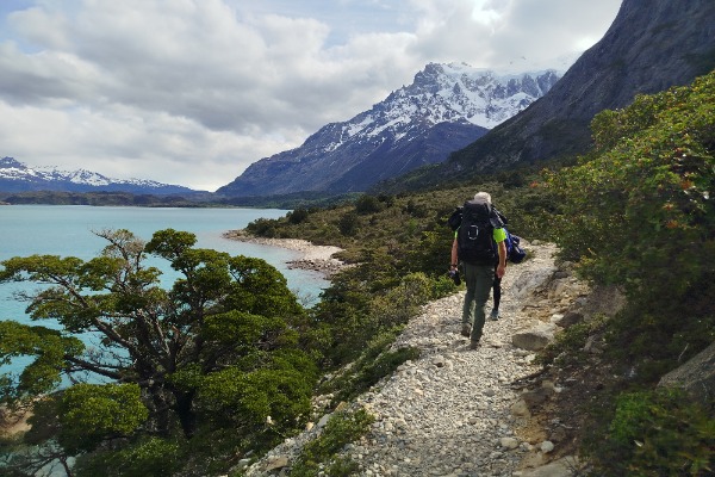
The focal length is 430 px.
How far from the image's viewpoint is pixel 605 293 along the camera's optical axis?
30.5 feet

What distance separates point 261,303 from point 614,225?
39.9 ft

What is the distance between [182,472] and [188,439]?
2209mm

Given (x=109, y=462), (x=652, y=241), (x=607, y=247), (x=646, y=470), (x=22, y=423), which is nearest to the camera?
(x=646, y=470)

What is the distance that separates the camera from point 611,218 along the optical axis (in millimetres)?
5887

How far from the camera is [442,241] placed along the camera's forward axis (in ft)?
81.7

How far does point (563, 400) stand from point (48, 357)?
1293cm

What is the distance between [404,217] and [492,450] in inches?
2324

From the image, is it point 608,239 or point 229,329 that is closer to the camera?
point 608,239

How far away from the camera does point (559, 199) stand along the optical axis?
30.2 feet

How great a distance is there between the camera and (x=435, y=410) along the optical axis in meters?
7.52

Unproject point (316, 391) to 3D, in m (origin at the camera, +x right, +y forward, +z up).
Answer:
(-1.23, 12.96, -4.59)

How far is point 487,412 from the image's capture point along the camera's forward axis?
709 centimetres

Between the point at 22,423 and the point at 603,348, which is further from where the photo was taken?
the point at 22,423

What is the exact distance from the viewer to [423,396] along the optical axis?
8.06 meters

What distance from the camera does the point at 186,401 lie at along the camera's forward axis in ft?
45.4

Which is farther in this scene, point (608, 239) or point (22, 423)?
point (22, 423)

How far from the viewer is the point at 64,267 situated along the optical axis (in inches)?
559

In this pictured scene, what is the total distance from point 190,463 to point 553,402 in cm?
943

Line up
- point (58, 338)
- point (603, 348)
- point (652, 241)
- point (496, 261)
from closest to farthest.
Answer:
point (652, 241), point (603, 348), point (496, 261), point (58, 338)

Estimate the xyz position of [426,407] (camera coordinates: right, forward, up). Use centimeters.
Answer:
(122, 771, -301)

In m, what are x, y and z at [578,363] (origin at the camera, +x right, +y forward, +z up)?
(3.82, 7.46, -2.15)

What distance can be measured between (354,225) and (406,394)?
195 feet
